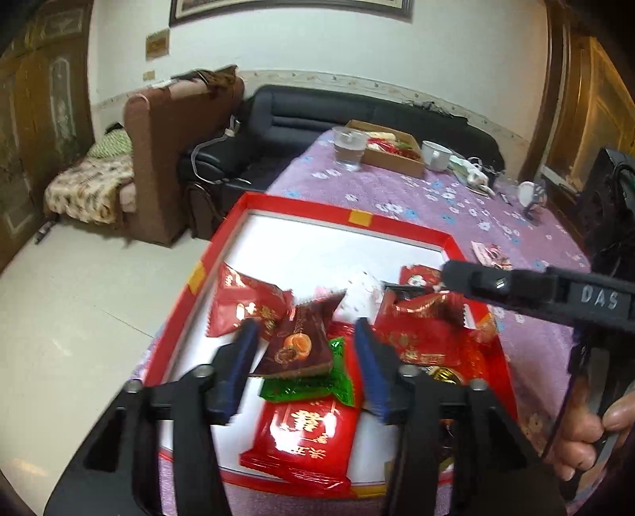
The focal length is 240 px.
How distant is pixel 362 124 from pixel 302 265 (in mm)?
657

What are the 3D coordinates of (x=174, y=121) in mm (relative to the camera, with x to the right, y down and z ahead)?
(-652, -693, 948)

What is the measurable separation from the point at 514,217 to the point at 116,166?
222.6 cm

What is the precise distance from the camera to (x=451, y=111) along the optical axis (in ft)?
4.274

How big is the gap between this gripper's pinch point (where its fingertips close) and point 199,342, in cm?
8.4

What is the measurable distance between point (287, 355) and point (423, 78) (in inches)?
75.46

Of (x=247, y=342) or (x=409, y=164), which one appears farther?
(x=409, y=164)

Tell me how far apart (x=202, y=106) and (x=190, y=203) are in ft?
1.851

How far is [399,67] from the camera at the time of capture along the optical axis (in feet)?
3.981

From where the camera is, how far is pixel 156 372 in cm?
11.6

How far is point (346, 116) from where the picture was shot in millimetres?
1327

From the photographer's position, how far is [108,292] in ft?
3.369

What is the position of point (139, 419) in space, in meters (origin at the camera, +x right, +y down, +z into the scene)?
(-0.051, 0.049, 0.050)

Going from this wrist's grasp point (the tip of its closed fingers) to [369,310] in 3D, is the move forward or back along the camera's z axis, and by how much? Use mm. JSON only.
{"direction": "forward", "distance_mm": 43}

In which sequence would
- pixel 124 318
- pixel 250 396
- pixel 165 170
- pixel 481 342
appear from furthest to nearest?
1. pixel 165 170
2. pixel 124 318
3. pixel 481 342
4. pixel 250 396

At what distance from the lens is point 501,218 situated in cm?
40.7

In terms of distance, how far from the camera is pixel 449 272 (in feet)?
0.382

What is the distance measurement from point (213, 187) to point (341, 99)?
0.967m

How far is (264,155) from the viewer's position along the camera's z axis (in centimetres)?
145.1

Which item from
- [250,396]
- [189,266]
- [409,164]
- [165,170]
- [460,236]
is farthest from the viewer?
[189,266]

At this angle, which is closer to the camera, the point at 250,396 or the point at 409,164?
the point at 250,396

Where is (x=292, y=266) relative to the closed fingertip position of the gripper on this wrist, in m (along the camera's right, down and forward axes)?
(-0.012, -0.030, 0.100)

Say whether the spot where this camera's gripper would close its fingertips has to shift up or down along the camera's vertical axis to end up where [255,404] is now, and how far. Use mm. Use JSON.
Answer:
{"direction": "down", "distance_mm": 56}

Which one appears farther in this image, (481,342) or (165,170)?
(165,170)

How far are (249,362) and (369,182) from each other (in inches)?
15.48

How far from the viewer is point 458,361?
0.478 feet

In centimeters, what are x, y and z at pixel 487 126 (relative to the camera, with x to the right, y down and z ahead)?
(138.1, -102.0, 126.7)
